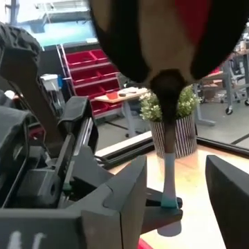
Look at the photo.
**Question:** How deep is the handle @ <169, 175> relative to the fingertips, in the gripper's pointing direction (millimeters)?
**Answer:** The handle @ <169, 175> lies ahead of the gripper tips, along the gripper axis, by 28 mm.

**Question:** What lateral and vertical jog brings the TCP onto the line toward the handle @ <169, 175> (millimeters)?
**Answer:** Getting the TCP in line with the handle @ <169, 175> takes 1 mm left and 26 mm down.

